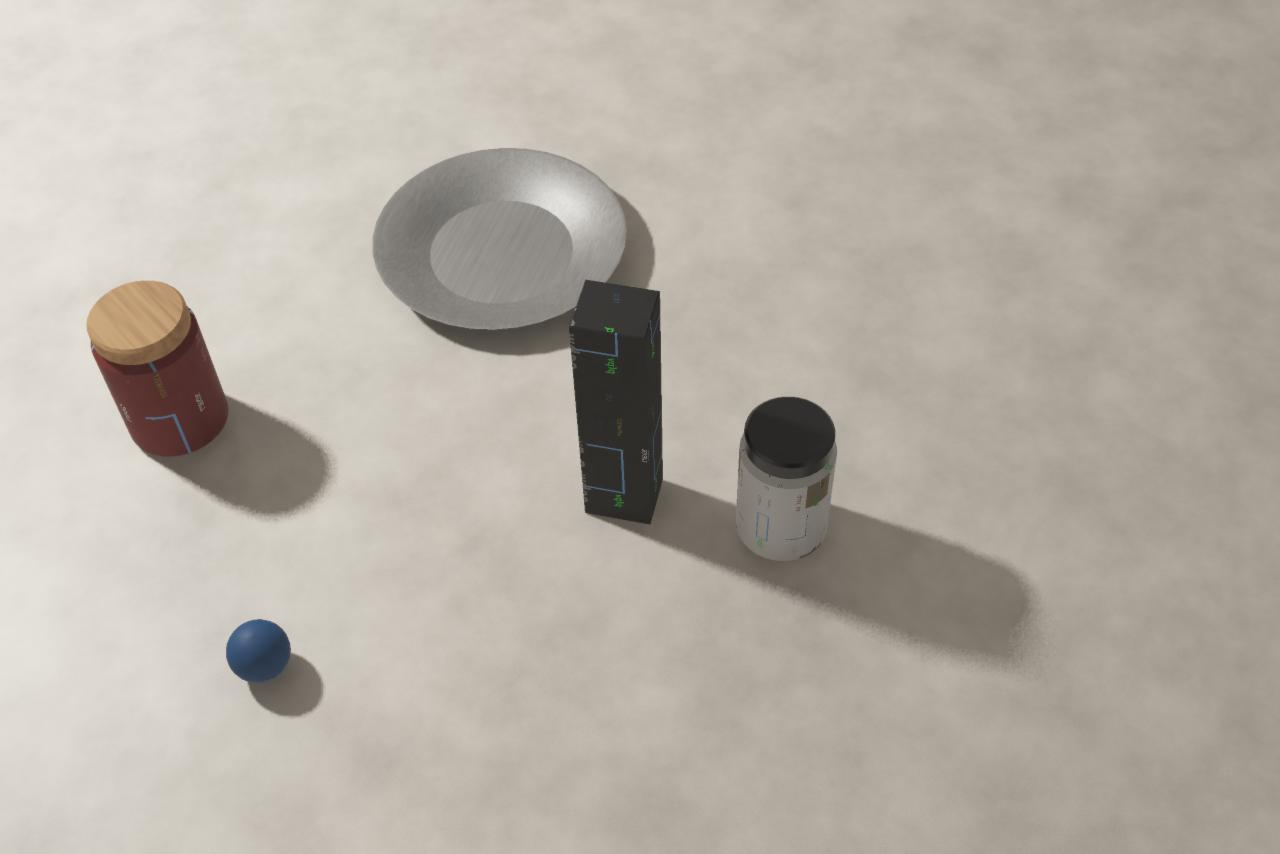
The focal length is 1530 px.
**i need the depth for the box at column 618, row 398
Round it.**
Roughly 36 in

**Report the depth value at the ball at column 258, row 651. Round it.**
Roughly 37 in

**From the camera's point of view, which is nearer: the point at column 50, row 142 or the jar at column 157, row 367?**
The jar at column 157, row 367

